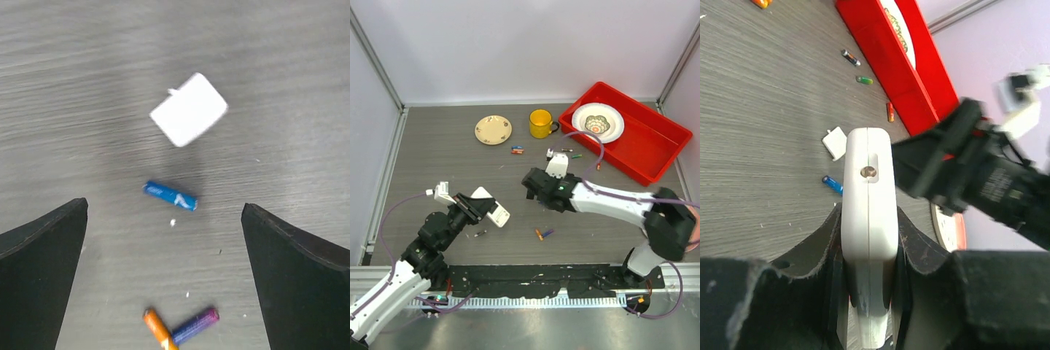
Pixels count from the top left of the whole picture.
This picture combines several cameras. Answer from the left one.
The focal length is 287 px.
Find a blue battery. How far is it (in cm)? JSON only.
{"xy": [170, 195], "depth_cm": 21.8}
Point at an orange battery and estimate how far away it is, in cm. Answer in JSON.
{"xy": [159, 328], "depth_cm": 23.2}
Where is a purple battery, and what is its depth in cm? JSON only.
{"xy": [195, 325], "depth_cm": 22.9}
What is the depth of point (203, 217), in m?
0.225
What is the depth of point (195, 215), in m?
0.226
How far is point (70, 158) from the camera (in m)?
0.231
